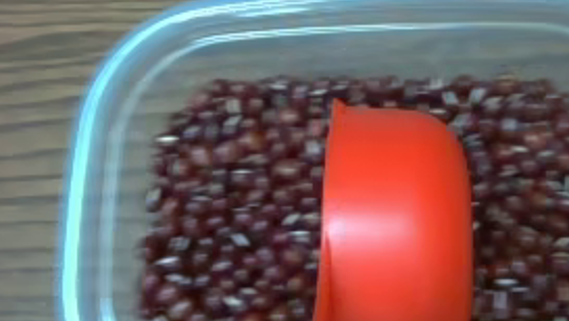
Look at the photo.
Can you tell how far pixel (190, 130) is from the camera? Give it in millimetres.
About 202 mm
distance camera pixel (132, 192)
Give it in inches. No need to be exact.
About 8 in
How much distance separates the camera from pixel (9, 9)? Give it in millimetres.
About 284 mm
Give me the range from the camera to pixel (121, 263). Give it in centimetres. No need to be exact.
About 18 cm
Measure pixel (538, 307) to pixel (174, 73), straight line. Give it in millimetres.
About 118 mm
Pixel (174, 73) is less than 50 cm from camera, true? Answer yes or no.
Yes
